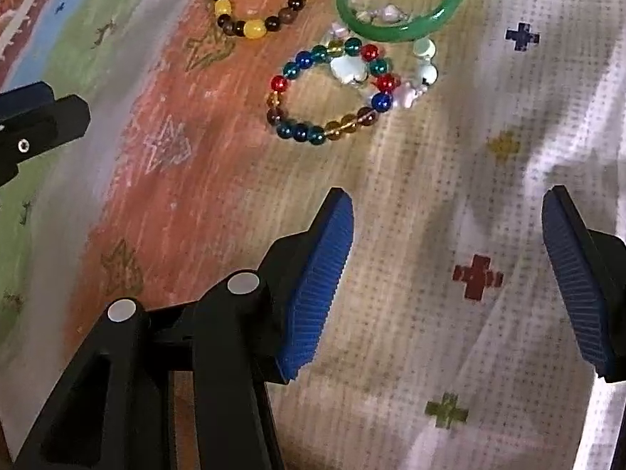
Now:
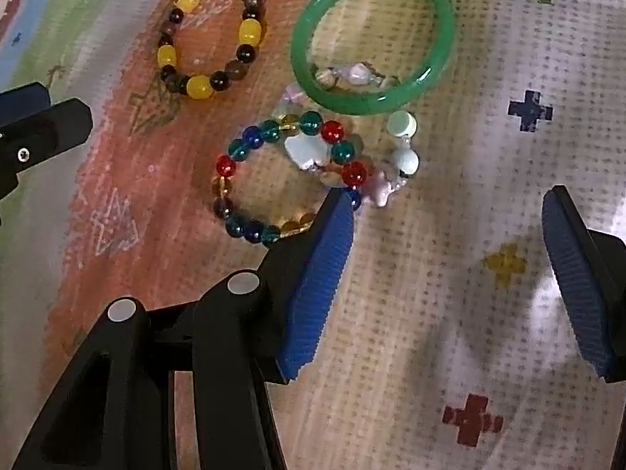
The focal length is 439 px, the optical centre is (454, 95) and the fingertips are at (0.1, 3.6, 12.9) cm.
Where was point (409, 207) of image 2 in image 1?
[429, 108]
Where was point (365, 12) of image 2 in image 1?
out of view
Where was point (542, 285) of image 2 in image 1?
[532, 160]
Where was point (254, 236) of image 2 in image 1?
[301, 135]
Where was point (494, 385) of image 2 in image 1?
[495, 247]
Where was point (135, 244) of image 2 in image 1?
[187, 157]
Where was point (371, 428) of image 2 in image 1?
[391, 292]
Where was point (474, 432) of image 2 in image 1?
[479, 288]
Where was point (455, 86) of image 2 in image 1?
[465, 20]
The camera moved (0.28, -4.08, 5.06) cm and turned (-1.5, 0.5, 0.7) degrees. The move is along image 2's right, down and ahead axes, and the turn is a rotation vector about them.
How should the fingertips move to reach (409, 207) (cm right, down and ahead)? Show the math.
Same point in image 1: (429, 108)
Lens distortion: small
Without the rotation = (429, 108) rotated by (1.5, -0.5, -0.7) degrees = (425, 97)
Parallax in y = 97 - 207 = -110 px
Pixels from centre = 97 - 95 = 2 px
Depth = (focal length · move down - pixels from centre · move ahead) / parallax = (439 · (-4.08) - 2 · 5.06) / (-110) = (-1791.12 - 10.12) / (-110) = -1801.24 / (-110) = 16.4 cm
Right of the camera = (x - centre x) · depth / focal length = (409 - 454) · 16.4 / 439 = -1.7 cm
Down from the camera = (y - centre y) · depth / focal length = (207 - 95) · 16.4 / 439 = 4.2 cm
Offset = (right, down, depth) - fingertips = (-1.7, 4.2, 16.4) - (0.1, 3.6, 12.9) = (-1.8, 0.6, 3.5) cm
Between the fingers? no
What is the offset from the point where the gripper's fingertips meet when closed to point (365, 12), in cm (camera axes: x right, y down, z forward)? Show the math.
Same point in image 1: out of view, so can't triangulate
Depth ≈ 19.7 cm
Right of the camera = (x - centre x) · depth / focal length = (365 - 454) · 19.7 / 439 = -4.0 cm
Down from the camera = (y - centre y) · depth / focal length = (12 - 95) · 19.7 / 439 = -3.7 cm
Offset = (right, down, depth) - fingertips = (-4.0, -3.7, 19.7) - (0.1, 3.6, 12.9) = (-4.1, -7.3, 6.8) cm
Between the fingers? no
